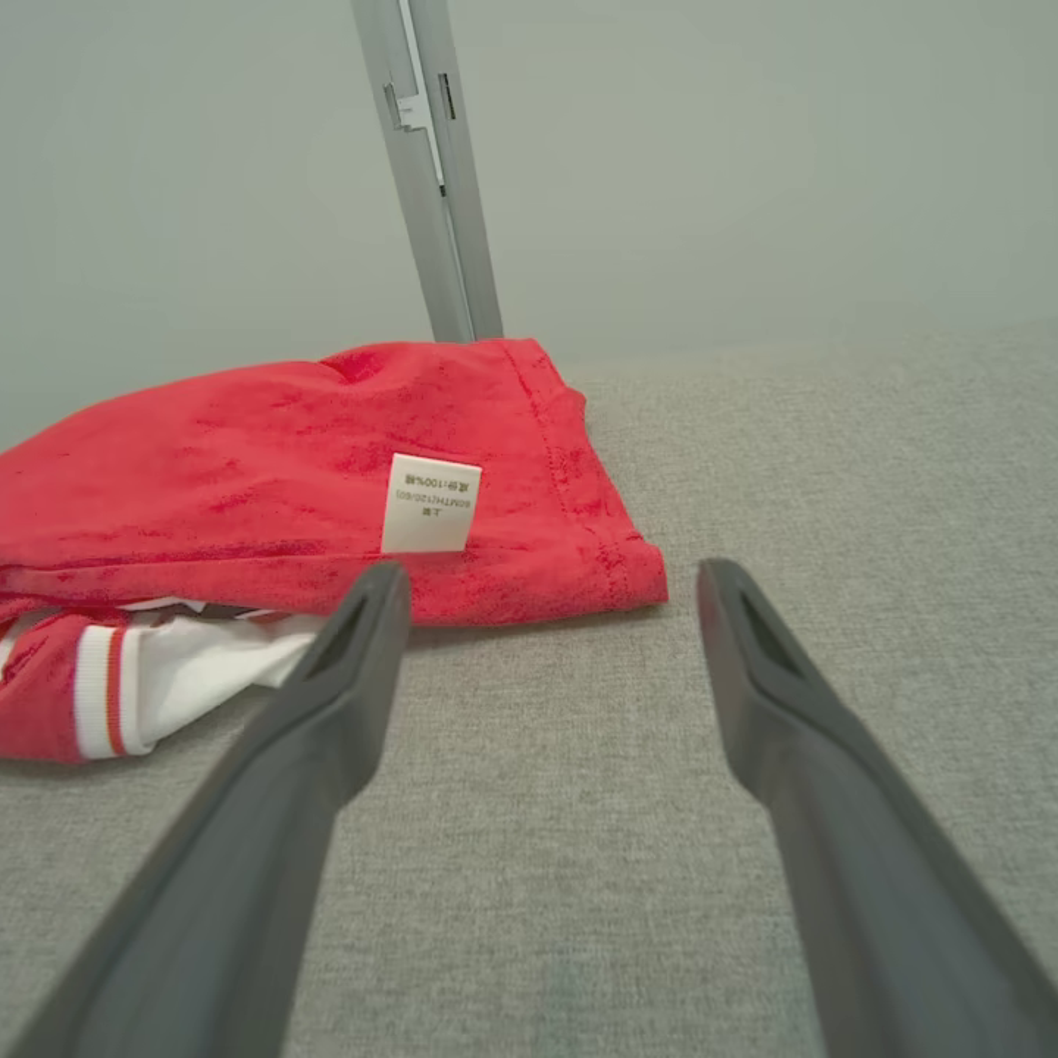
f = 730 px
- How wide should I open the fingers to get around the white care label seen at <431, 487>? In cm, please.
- 2.5 centimeters.
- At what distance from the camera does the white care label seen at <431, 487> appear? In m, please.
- 0.208 meters.
